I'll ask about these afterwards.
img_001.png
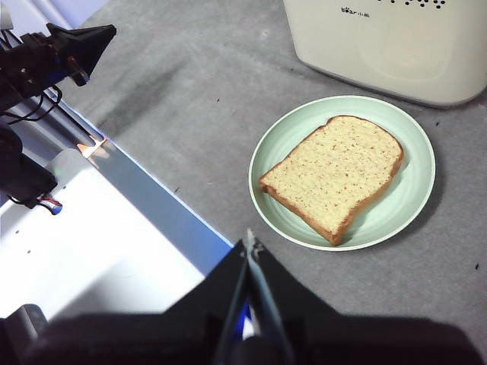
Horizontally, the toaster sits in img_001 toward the right.
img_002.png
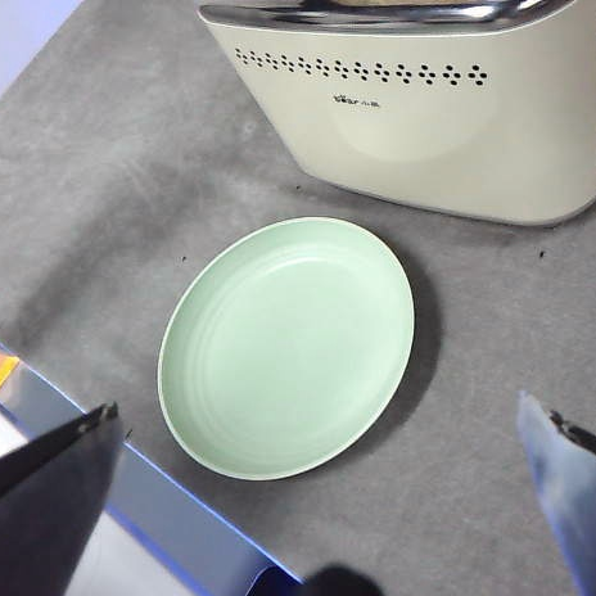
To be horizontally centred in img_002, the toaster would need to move left.
